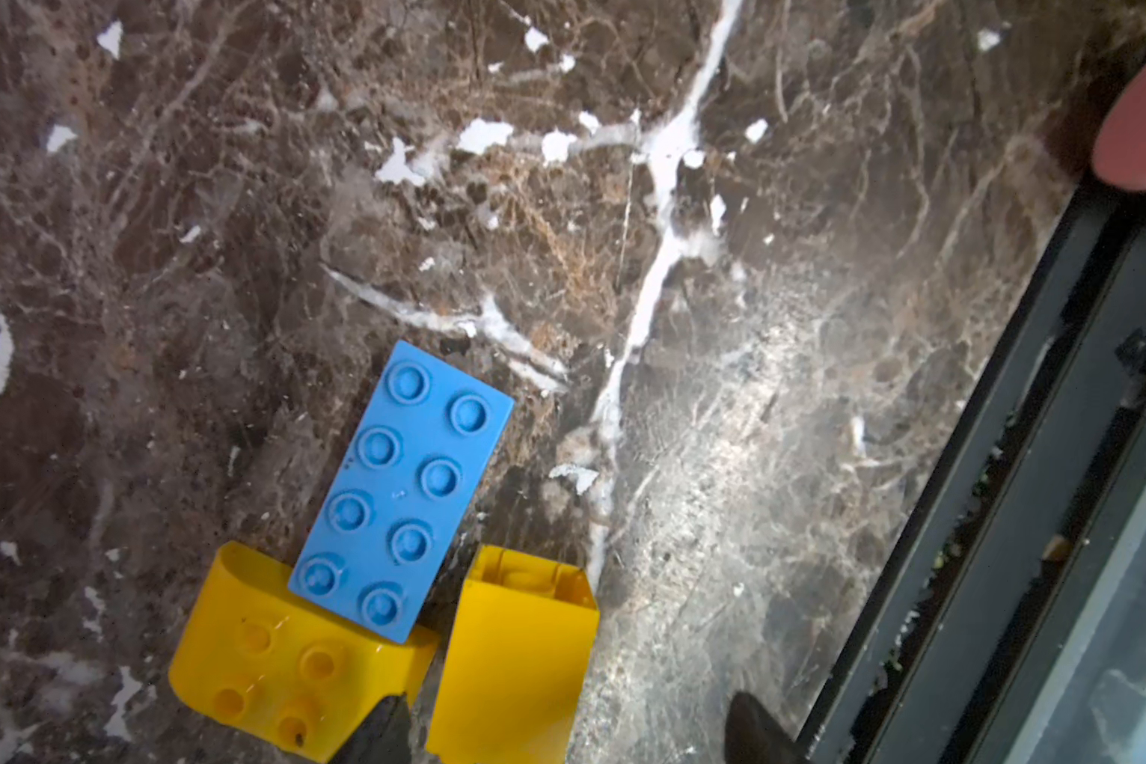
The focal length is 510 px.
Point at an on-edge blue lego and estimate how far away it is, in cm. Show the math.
Location: (434, 419)
Opposite edges: (343, 616), (457, 370)
Size in the image = √((457 - 343)² + (616 - 370)²) = 271 px
Physical size ≈ 6.3 cm
Distance = focal length × physical size / size in the image = 510 × 6.3 / 271 = 11.9 cm
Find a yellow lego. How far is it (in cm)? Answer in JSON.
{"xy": [285, 671], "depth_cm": 12.3}
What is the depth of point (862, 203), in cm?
14.6
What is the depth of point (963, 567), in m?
0.15
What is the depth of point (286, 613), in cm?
12.4
